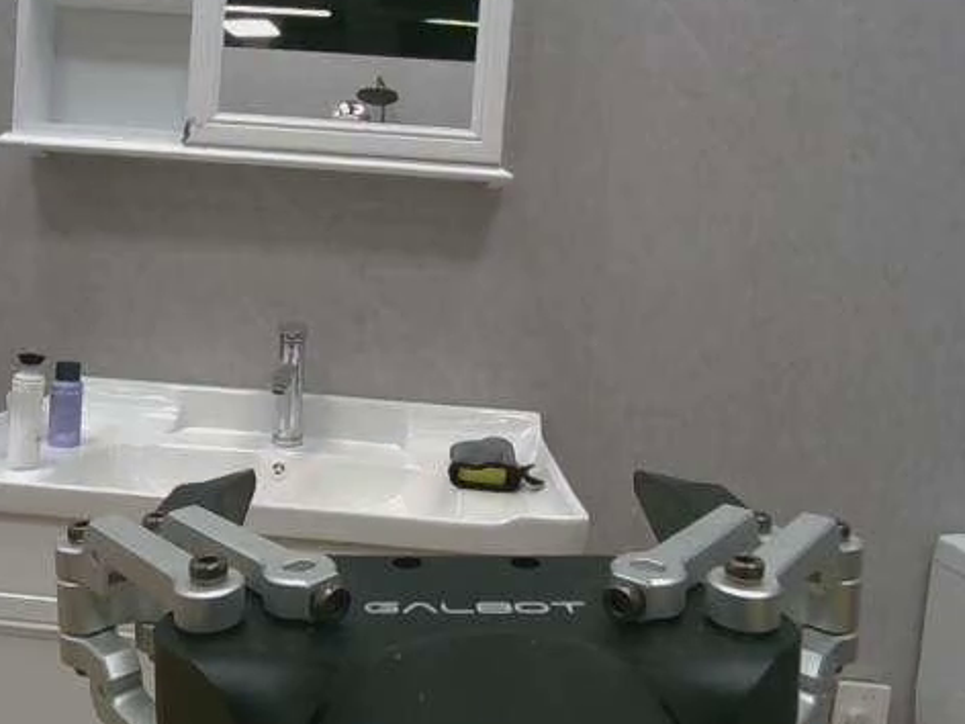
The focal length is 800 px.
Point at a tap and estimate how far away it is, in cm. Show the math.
Pixel: (287, 379)
Opposite edges: (285, 447), (290, 324)
Apparent span = sqrt((290 - 285)^2 + (447 - 324)^2) = 123 px
True span ≈ 19.4 cm
Depth = focal length * true span / apparent span = 800 * 19.4 / 123 = 126.2 cm
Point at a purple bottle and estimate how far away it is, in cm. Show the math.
Pixel: (64, 393)
Opposite edges: (64, 447), (68, 361)
Apparent span = sqrt((68 - 64)^2 + (447 - 361)^2) = 86 px
True span ≈ 12.3 cm
Depth = focal length * true span / apparent span = 800 * 12.3 / 86 = 114.4 cm
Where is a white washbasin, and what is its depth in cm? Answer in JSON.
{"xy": [364, 481], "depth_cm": 118.4}
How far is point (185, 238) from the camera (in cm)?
130.9
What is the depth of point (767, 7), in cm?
126.3
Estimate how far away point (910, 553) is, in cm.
129.8
